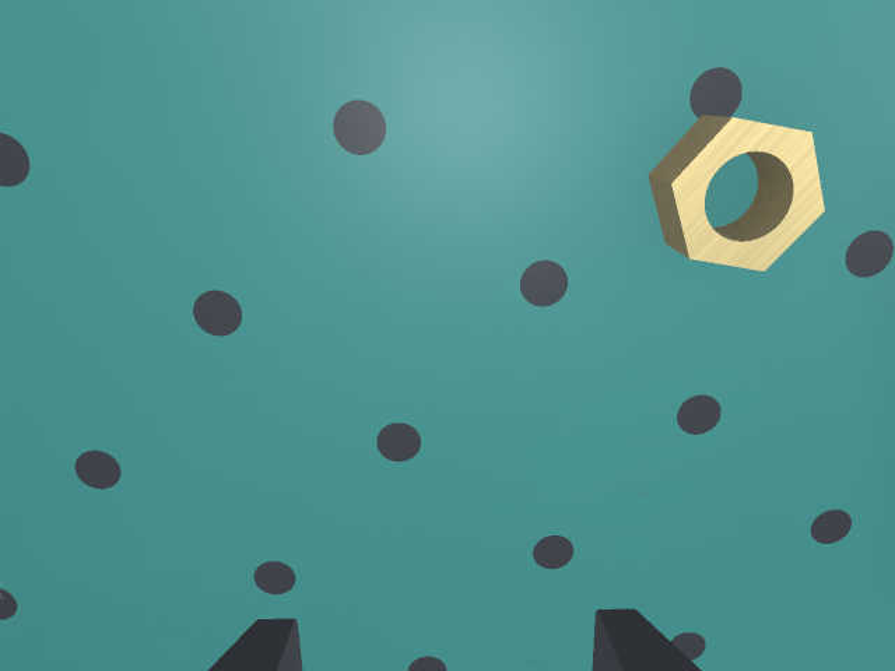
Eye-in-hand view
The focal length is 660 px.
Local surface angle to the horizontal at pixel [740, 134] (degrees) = 0
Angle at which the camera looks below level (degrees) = 70
